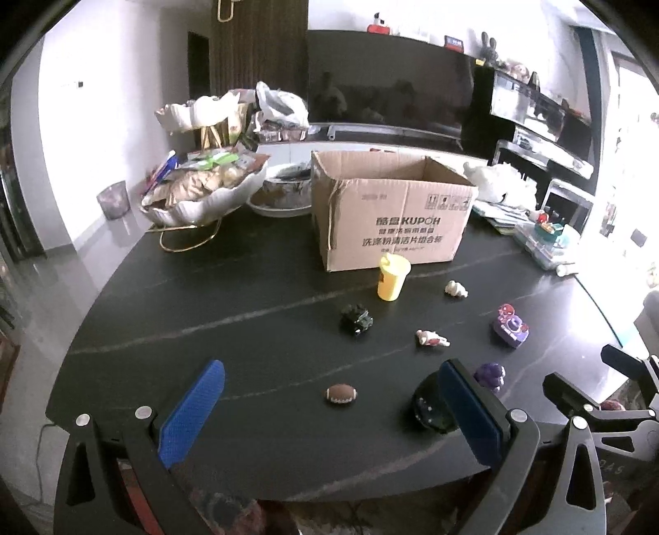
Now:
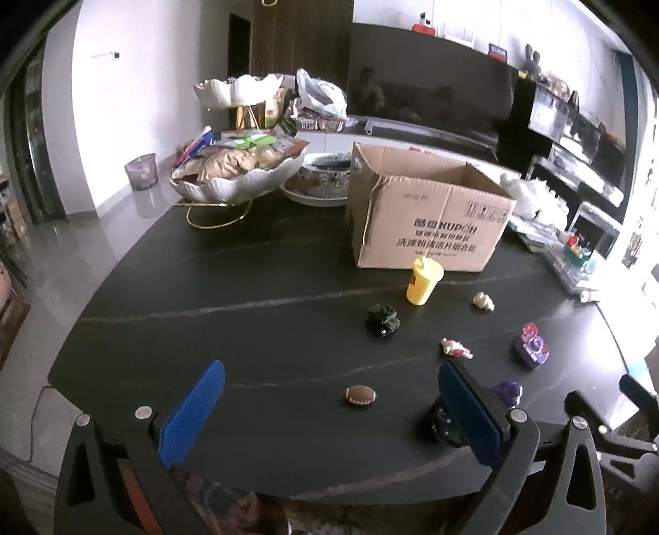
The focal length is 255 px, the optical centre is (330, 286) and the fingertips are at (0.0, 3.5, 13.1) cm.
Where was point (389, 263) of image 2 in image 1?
[357, 263]
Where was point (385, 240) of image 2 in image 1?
[350, 243]
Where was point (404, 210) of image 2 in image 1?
[365, 211]
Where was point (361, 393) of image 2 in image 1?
[341, 391]
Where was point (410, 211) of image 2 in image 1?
[370, 211]
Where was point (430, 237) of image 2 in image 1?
[394, 233]
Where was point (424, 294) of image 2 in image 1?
[394, 290]
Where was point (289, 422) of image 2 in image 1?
[277, 427]
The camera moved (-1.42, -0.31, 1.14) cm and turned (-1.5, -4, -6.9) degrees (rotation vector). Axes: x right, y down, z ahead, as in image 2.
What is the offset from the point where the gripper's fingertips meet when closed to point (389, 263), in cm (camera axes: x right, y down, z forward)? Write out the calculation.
Same point in image 1: (357, 263)
Lens distortion: too large to triangulate
Estimated depth ≈ 37.1 cm
Right of the camera ≈ 8.8 cm
Down from the camera ≈ -3.4 cm
From the fingertips = (right, down, depth) - fingertips = (8.8, -3.4, 37.1) - (0.0, 3.5, 13.1) = (8.8, -6.9, 24.0) cm
Is that point where the fingertips would close? no
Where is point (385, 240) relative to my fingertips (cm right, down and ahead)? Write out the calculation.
Same point in image 1: (350, 243)
Lens distortion: too large to triangulate
Estimated depth ≈ 33.9 cm
Right of the camera ≈ 7.5 cm
Down from the camera ≈ -6.2 cm
From the fingertips = (right, down, depth) - fingertips = (7.5, -6.2, 33.9) - (0.0, 3.5, 13.1) = (7.5, -9.7, 20.8) cm
Is that point where the fingertips would close? no
